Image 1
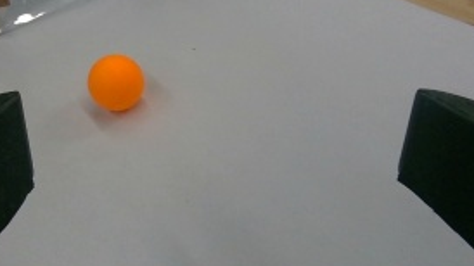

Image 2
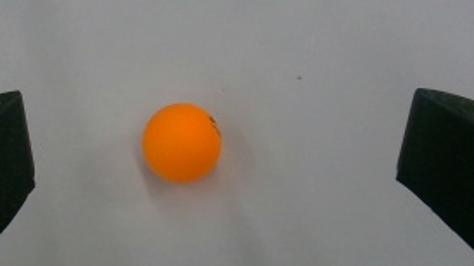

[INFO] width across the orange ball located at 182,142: 39mm
